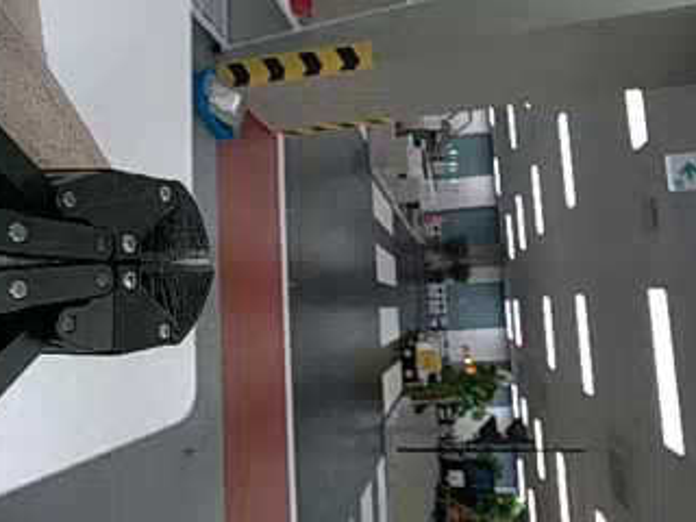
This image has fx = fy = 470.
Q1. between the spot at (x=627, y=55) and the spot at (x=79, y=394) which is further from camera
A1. The farther one is the spot at (x=627, y=55).

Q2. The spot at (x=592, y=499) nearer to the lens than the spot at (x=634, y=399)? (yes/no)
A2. No

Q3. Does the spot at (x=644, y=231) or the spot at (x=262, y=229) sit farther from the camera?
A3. It would be the spot at (x=644, y=231).

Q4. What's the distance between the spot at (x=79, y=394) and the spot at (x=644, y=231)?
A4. Roughly 4.26 m.

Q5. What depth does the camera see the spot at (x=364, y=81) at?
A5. Maybe 2.46 m.

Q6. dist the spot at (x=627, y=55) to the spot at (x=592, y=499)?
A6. They're about 5.83 m apart.

